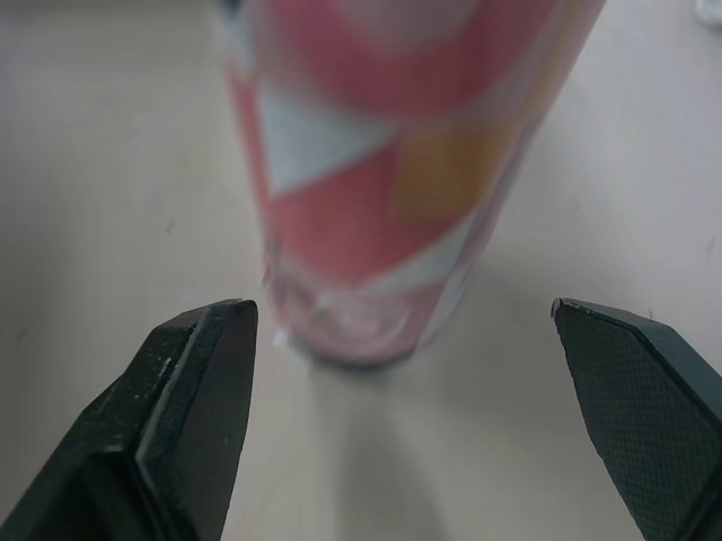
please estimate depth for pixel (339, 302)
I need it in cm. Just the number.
10.7
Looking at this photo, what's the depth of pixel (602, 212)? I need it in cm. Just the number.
17.6
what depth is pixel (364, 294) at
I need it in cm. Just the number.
10.1
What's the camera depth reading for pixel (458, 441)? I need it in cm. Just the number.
12.0
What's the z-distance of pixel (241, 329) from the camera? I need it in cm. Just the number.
8.4
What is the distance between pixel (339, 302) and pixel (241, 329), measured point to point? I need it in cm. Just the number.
2.9
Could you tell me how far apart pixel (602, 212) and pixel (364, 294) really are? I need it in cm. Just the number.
12.5
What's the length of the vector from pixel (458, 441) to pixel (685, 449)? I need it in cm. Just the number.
6.5
